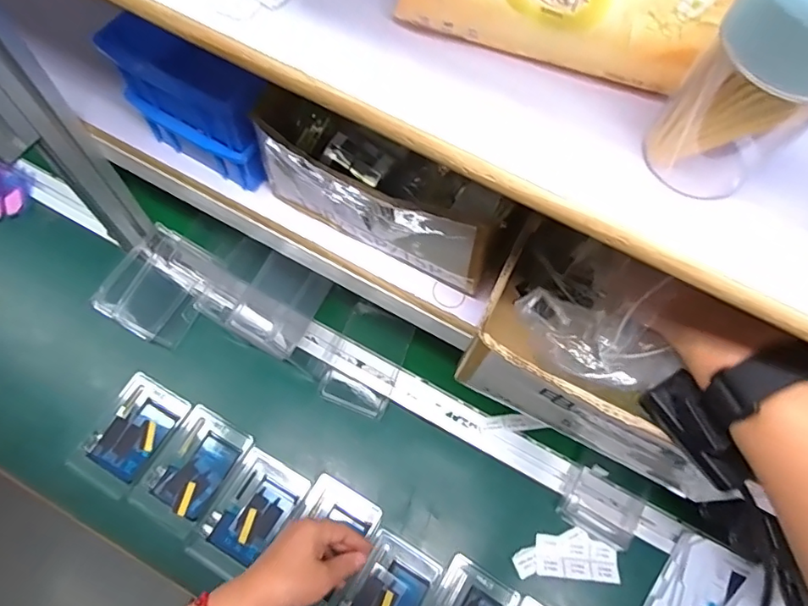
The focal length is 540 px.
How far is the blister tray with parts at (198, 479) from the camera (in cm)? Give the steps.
Endpoints: (226, 420), (154, 519)
Actual span ≈ 14.4 cm
Apparent span = √((226 − 154)² + (519 − 420)²) = 122 px
Distance = focal length × actual span / apparent span = 540 × 14.4 / 122 = 63.7 cm
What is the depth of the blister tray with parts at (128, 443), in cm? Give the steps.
Endpoints: (165, 387), (91, 483)
Actual span ≈ 14.5 cm
Apparent span = √((165 − 91)² + (483 − 387)²) = 121 px
Distance = focal length × actual span / apparent span = 540 × 14.5 / 121 = 64.7 cm
